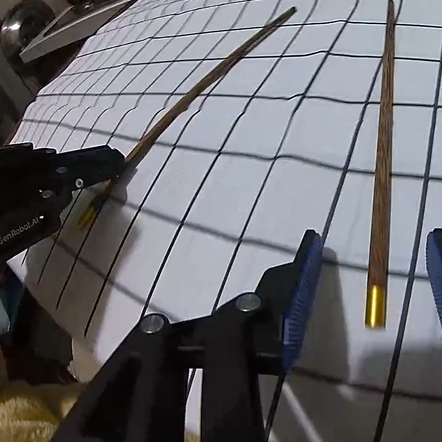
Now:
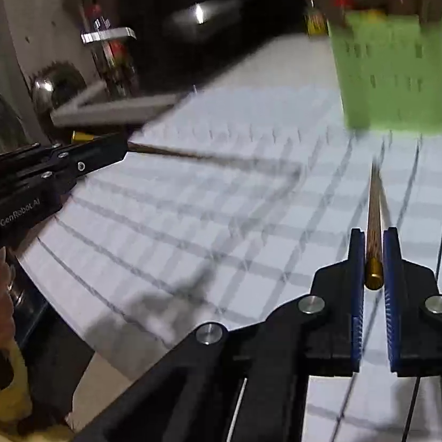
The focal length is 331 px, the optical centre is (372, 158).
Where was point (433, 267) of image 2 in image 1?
[425, 135]
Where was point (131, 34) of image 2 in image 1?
out of view
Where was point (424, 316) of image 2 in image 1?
on the gripper
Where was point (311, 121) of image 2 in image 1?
out of view
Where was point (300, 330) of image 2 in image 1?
on the gripper
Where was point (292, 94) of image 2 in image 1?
out of view
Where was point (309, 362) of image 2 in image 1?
on the gripper
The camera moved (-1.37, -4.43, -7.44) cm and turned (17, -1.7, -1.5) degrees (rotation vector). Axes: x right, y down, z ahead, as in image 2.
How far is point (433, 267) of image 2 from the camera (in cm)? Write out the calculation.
Match in image 1: (425, 135)
Lens distortion: too large to triangulate
Estimated depth ~ 24.3 cm
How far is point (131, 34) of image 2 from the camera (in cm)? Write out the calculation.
Match in image 1: out of view, so can't triangulate
Estimated depth ~ 69.0 cm
